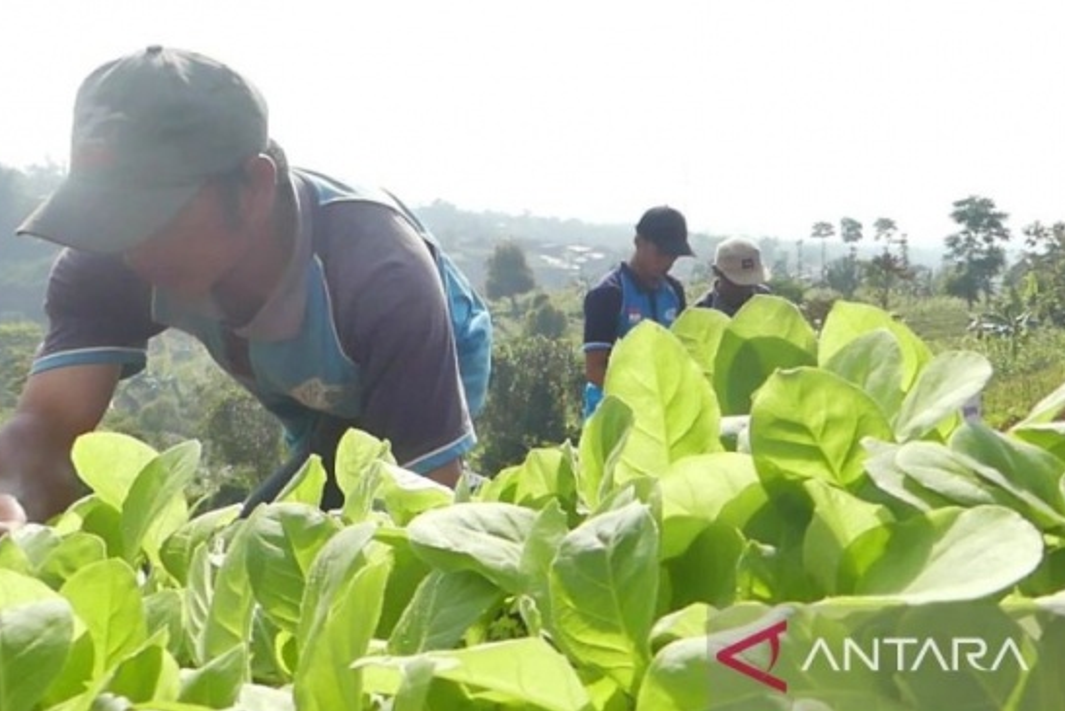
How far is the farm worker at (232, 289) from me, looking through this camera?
The photo places the farm worker at (232, 289) at a depth of 1.95 m.
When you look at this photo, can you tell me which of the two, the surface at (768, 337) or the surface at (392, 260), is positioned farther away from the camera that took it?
Of the surface at (768, 337) and the surface at (392, 260), the one sitting further away is the surface at (392, 260).
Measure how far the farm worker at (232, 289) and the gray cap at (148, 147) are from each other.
The estimated distance from the gray cap at (148, 147) to the farm worker at (232, 289) is 0.18 m.
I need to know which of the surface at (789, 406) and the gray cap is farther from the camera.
Of the surface at (789, 406) and the gray cap, the one farther from the camera is the gray cap.
